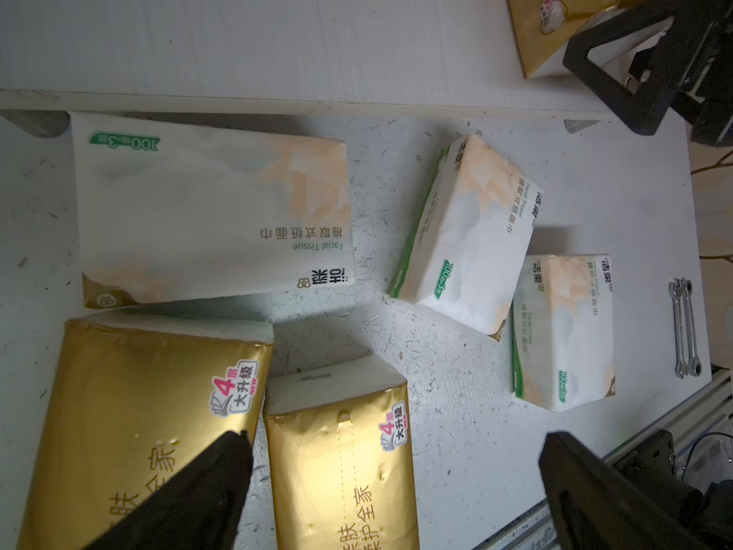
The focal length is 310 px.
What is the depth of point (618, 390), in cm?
39.5
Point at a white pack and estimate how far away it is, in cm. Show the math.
Position in the image: (470, 237)
Endpoints: (443, 316), (502, 157)
Size in the image = √((502 − 443)² + (316 − 157)²) = 170 px
Real size ≈ 12.8 cm
Distance = focal length × real size ÷ size in the image = 310 × 12.8 ÷ 170 = 23.3 cm
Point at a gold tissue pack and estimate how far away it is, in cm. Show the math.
Position in the image: (335, 412)
Endpoints: (269, 462), (411, 451)
Size in the image = √((411 − 269)² + (462 − 451)²) = 142 px
Real size ≈ 8.1 cm
Distance = focal length × real size ÷ size in the image = 310 × 8.1 ÷ 142 = 17.7 cm
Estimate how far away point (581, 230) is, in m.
0.369
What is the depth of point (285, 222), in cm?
17.7
